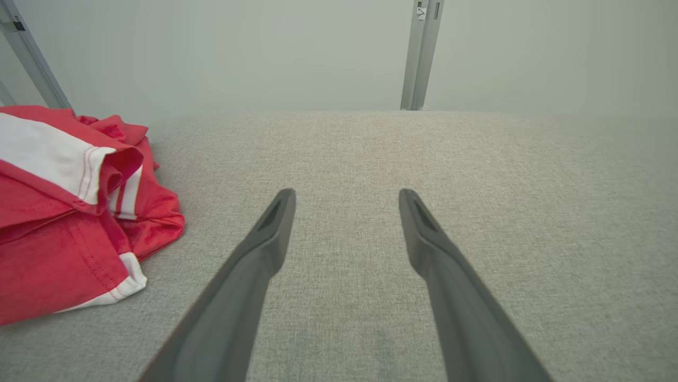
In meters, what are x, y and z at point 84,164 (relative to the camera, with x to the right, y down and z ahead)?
(-0.172, -0.011, 0.165)

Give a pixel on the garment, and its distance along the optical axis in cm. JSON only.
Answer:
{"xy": [69, 213], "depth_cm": 16.6}

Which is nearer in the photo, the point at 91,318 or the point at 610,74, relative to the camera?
the point at 91,318

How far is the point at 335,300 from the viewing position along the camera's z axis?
0.569 feet

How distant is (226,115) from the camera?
42.3 centimetres

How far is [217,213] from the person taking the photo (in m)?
0.233

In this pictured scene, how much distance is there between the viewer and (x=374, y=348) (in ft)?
0.501

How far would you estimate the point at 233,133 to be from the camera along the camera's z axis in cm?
35.9

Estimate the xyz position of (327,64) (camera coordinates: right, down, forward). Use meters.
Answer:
(-0.034, -0.307, 0.677)

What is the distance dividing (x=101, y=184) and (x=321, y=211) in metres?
0.159

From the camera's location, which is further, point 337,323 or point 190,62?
point 190,62

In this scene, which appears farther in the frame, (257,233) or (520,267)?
(520,267)

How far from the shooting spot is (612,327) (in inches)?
6.17

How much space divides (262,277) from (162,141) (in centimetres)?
36.9

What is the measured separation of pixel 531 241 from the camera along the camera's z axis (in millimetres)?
205

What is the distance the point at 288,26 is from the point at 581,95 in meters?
0.842

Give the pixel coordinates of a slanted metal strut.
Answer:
(31, 59)

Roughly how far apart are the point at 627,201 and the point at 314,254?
11.95 inches

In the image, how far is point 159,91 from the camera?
0.711 meters
